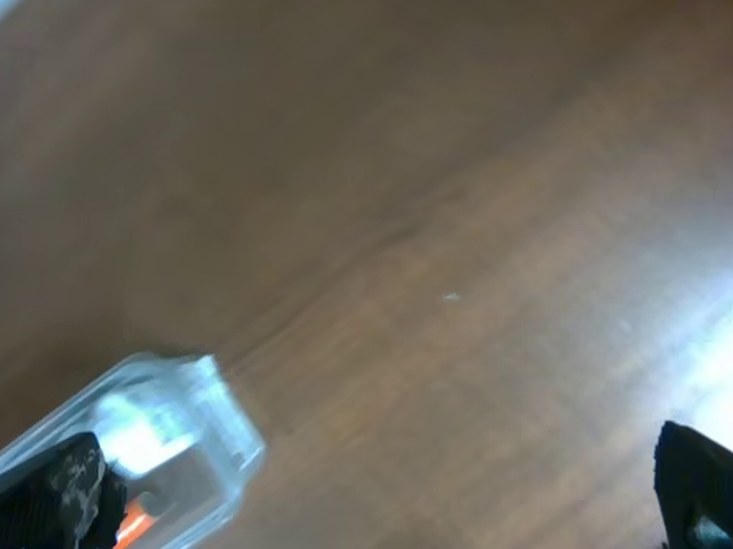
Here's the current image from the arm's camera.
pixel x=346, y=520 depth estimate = 45 cm
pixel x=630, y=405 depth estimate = 41 cm
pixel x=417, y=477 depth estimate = 44 cm
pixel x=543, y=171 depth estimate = 42 cm
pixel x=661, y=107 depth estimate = 41 cm
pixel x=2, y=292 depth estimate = 50 cm
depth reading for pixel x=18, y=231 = 49 cm
